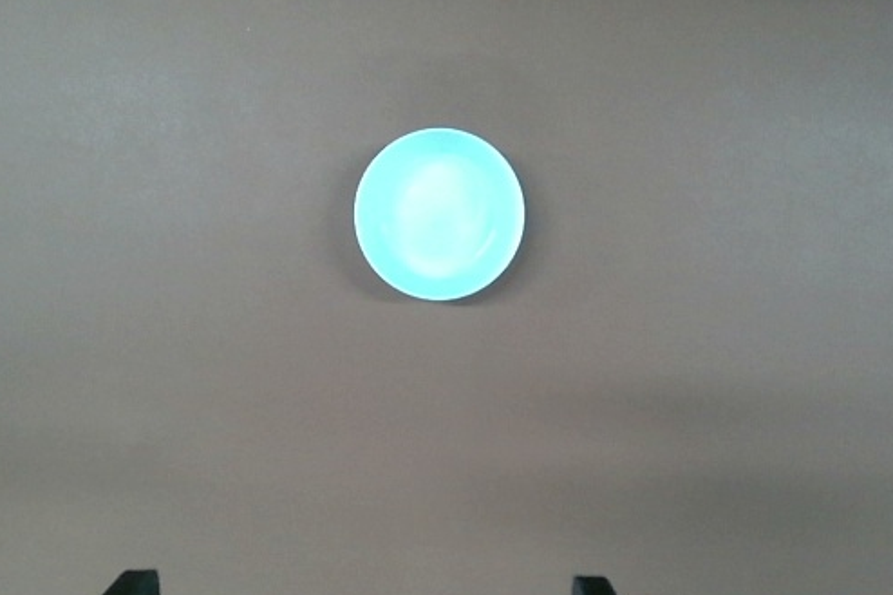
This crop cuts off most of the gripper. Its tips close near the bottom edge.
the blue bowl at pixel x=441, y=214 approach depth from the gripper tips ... 15.1 inches.
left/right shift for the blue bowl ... Right by 1.3 inches.
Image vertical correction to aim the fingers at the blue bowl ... Up.
